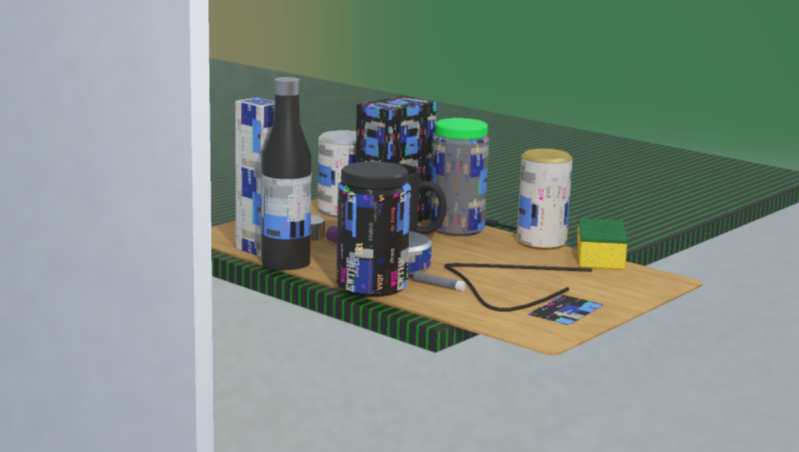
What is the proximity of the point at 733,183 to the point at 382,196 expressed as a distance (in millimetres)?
827

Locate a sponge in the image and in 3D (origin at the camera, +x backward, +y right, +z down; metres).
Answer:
(601, 244), at (-1.694, 0.252, 0.023)

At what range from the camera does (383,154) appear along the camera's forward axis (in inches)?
71.26

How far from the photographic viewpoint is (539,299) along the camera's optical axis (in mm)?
1570

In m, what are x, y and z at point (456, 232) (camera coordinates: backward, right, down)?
(-1.813, 0.076, 0.008)

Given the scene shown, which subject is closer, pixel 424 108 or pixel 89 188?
pixel 89 188

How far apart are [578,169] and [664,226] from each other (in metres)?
0.334

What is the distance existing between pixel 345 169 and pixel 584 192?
2.004 ft

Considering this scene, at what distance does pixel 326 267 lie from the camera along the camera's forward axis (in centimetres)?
167.7

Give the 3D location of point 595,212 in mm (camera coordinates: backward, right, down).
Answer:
(-1967, 285, -20)

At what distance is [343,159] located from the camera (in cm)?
186.4

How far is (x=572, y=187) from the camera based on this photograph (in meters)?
2.098

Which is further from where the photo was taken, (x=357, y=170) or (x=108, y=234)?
(x=357, y=170)

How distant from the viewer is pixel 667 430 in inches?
136.93

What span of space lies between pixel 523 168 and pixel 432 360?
218.4cm

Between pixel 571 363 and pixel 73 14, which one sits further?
pixel 571 363

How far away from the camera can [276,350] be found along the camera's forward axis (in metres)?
3.930

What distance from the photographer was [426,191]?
6.167 ft
